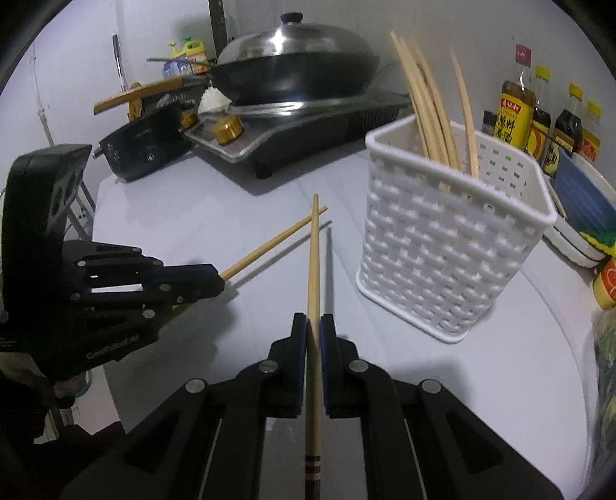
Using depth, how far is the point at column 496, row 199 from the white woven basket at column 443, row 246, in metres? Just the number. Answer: 0.040
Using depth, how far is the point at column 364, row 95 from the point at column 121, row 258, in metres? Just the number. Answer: 0.410
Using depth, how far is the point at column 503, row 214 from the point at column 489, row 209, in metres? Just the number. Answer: 0.007
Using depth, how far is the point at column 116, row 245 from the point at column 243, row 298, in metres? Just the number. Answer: 0.117
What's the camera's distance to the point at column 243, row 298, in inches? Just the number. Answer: 7.2
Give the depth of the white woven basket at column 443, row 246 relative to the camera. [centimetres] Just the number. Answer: 10.8
